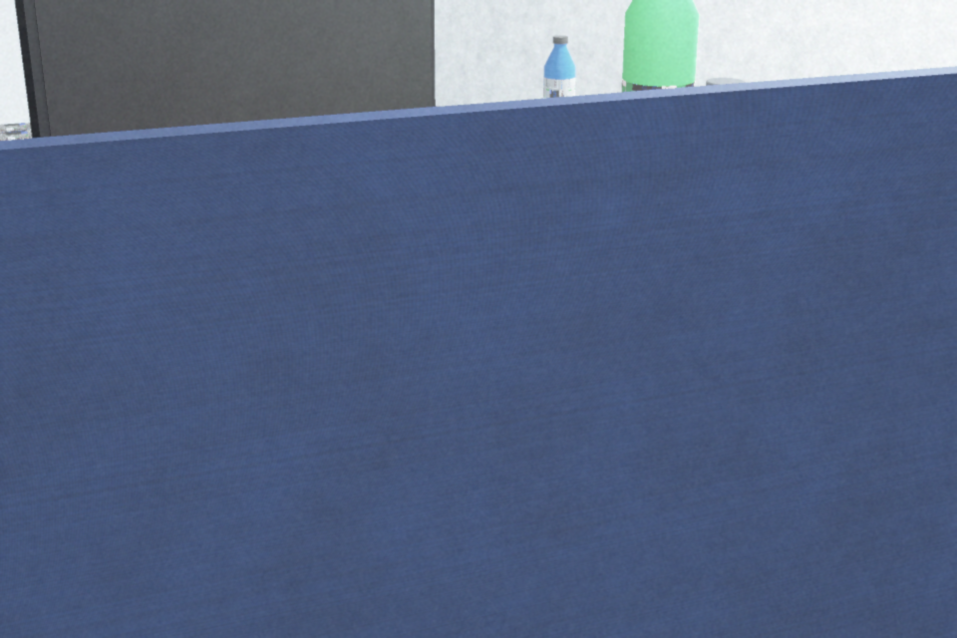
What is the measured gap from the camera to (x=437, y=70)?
18.691 feet

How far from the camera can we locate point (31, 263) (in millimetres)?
656

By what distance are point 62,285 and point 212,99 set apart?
390 millimetres

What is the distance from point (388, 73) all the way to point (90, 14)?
0.41 meters

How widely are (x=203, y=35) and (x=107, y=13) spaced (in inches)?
4.28

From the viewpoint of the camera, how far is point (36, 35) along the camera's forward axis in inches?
33.35

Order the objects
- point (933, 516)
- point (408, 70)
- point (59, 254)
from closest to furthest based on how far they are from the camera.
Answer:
point (59, 254) → point (933, 516) → point (408, 70)

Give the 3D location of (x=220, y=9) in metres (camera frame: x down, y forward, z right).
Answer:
(-0.244, 1.012, -0.203)

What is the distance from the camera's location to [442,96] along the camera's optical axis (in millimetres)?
5716

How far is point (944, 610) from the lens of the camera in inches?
39.37

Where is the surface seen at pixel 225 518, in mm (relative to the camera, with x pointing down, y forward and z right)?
(116, 747, -147)

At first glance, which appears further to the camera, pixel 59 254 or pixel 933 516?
pixel 933 516

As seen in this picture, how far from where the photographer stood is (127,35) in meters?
0.92

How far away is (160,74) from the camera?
96.2cm

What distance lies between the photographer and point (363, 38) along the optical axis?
3.960 feet

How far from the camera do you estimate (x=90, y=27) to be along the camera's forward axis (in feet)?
2.92

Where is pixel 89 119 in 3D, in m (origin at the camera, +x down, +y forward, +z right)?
(-0.141, 0.903, -0.274)

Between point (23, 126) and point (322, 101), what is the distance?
4.61 meters

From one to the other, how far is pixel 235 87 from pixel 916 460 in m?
0.60

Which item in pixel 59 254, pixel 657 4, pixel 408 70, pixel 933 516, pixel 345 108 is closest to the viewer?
pixel 59 254

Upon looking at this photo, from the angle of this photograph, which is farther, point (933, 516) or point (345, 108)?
point (345, 108)

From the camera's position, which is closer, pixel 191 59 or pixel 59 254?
pixel 59 254

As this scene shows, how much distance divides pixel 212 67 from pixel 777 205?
46.7cm
